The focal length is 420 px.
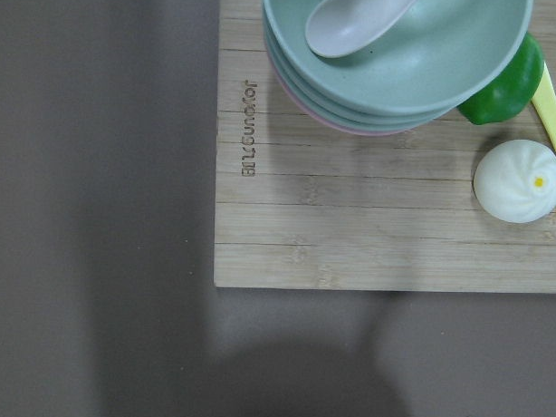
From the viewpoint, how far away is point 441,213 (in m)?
0.318

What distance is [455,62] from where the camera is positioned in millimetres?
233

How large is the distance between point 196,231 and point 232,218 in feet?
0.118

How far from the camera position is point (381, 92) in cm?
24.4

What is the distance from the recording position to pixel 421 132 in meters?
0.314

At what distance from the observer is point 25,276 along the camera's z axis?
330mm

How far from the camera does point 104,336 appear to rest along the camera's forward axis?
1.097 ft

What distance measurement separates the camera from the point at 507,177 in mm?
288

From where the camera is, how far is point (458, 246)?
0.320 metres

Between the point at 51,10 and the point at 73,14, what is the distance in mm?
17

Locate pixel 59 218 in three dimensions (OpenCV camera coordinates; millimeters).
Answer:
(-170, 7, 328)

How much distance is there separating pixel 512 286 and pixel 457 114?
0.139 meters

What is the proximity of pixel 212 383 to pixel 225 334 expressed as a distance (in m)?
0.041

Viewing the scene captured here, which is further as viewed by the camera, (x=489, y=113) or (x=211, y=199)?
(x=211, y=199)

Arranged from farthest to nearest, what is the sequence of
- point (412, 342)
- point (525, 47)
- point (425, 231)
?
point (412, 342) → point (425, 231) → point (525, 47)

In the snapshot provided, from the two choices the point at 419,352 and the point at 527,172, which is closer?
the point at 527,172

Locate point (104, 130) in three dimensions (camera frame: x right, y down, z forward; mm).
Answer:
(-134, -61, 325)

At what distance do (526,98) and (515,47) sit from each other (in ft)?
0.276

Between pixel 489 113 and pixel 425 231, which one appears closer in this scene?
pixel 489 113

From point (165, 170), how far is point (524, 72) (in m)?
0.261

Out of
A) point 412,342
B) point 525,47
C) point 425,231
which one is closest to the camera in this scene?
point 525,47

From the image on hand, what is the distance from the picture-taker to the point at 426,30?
249mm

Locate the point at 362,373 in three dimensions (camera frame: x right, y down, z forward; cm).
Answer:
(6.9, 13.4, 34.1)
